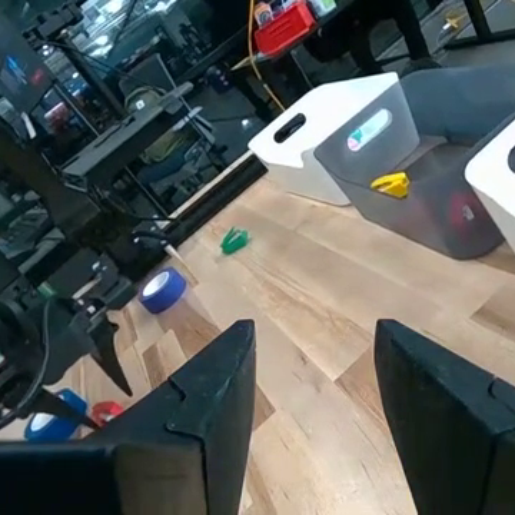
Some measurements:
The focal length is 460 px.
If the camera stays put, does the yellow stapler need to go right or left to end up horizontally centred?
(A) left
(B) right
-> A
Assess: does a 900 mm forward motion of the gripper take the fingertips past the yellow stapler?
(A) Yes
(B) No
-> A
